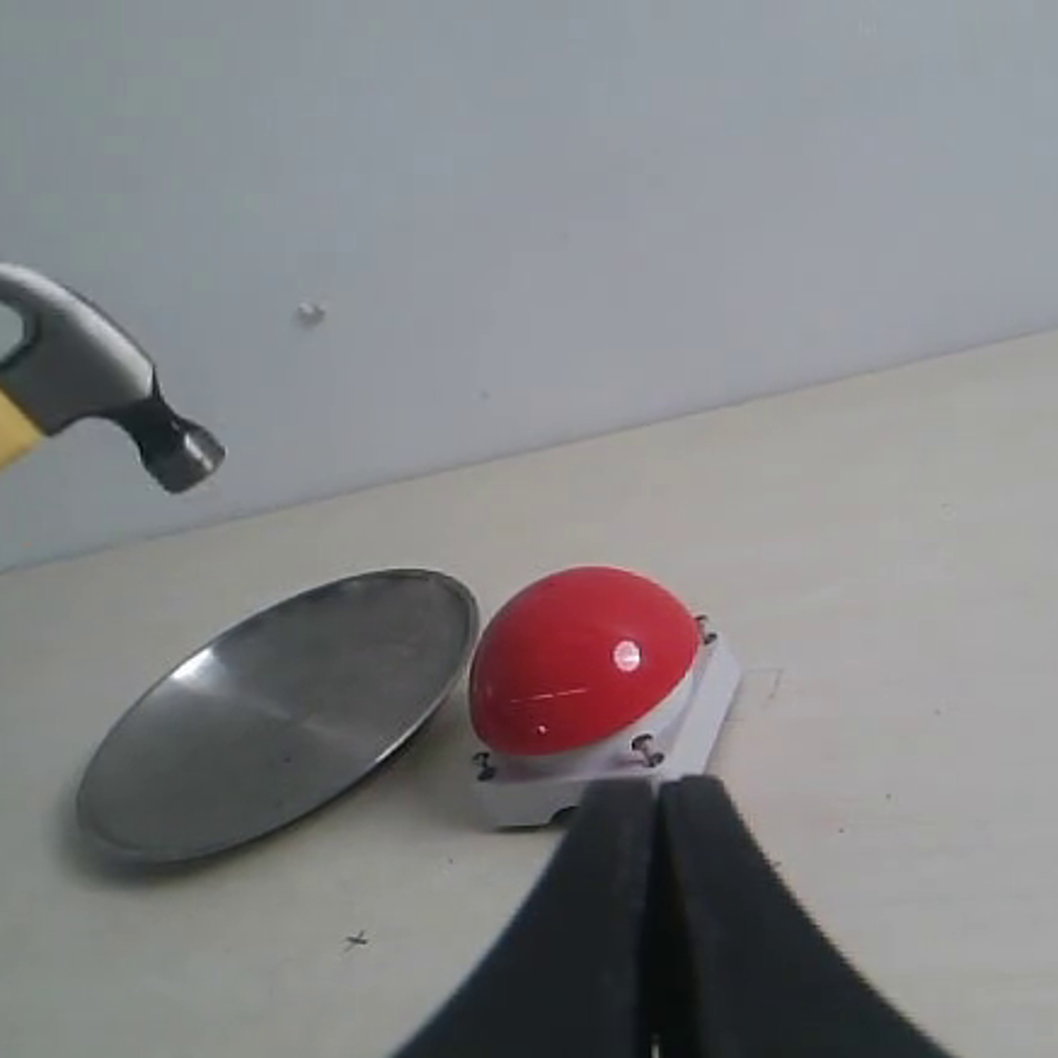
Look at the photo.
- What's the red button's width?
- 3.5 inches
